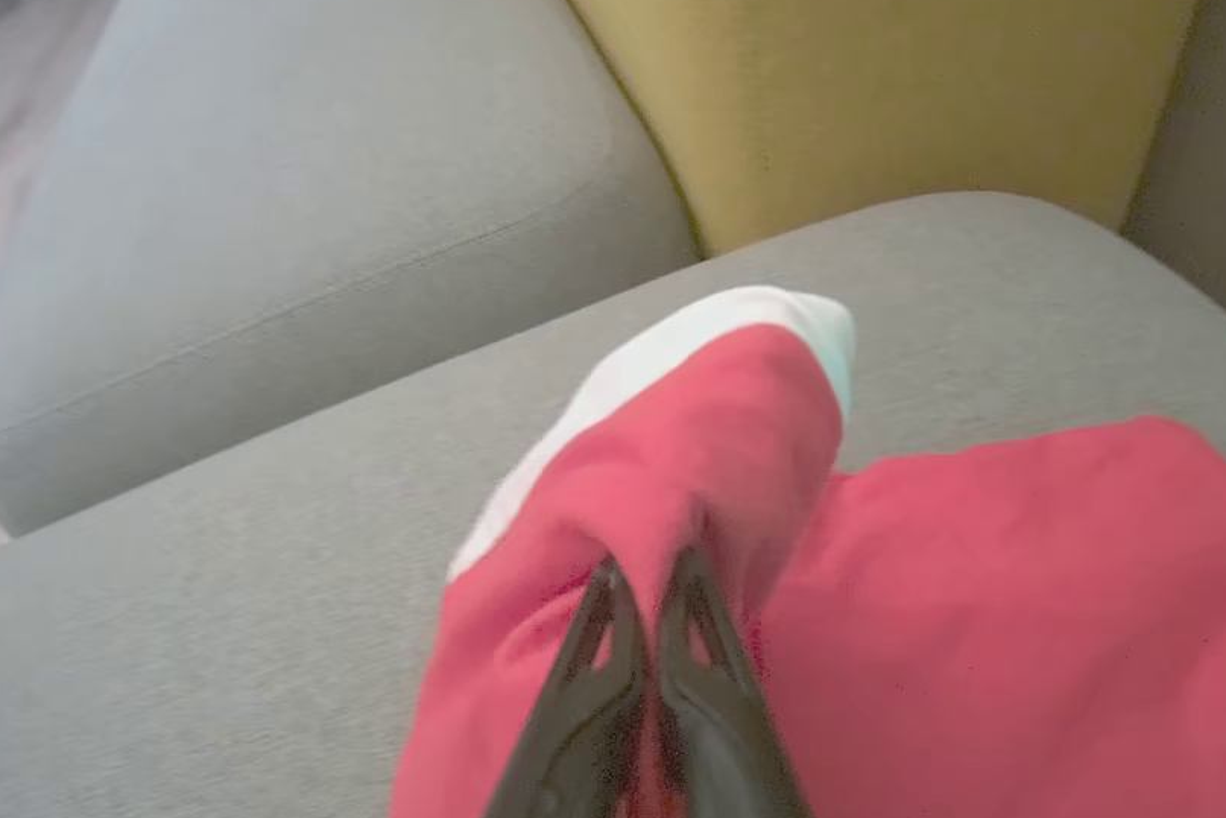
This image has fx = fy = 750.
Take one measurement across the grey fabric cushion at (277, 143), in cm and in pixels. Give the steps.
Actual span ≈ 50.2 cm
Edges: (8, 252), (576, 23)
Span in the image = sqrt((576 - 8)^2 + (252 - 23)^2) = 612 px
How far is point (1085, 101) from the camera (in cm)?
45.8
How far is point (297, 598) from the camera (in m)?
0.291
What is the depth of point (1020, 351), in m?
0.296
